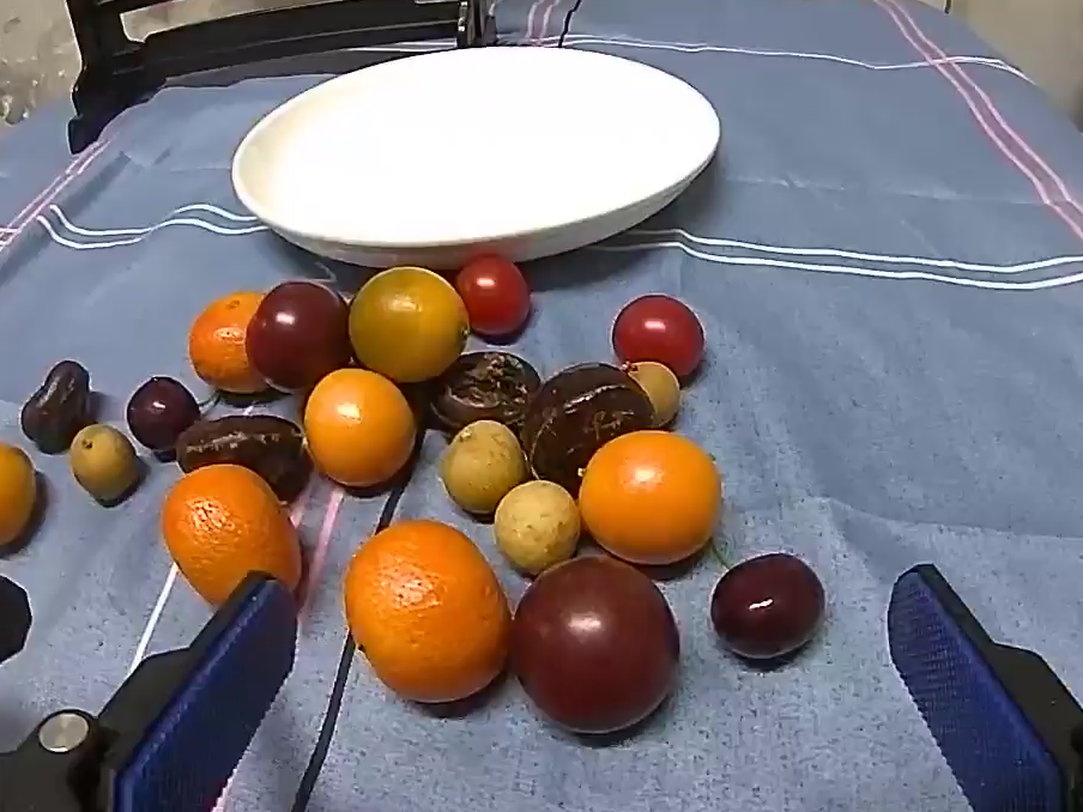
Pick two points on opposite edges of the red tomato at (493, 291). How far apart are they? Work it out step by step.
Actual size: about 3.3 cm
Edge pixels: (479, 255), (510, 334)
Size in the image = sqrt((510 - 479)^2 + (334 - 255)^2) = 85 px
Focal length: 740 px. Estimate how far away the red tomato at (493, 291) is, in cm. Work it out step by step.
Distance from the camera = focal length * actual size / size in the image = 740 * 3.3 / 85 = 28.7 cm
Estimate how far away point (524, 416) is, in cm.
21.6
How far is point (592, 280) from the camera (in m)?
0.312
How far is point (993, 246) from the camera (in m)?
0.329
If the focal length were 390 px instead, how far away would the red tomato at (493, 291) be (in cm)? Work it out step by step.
Distance from the camera = focal length * actual size / size in the image = 390 * 3.3 / 85 = 15.1 cm
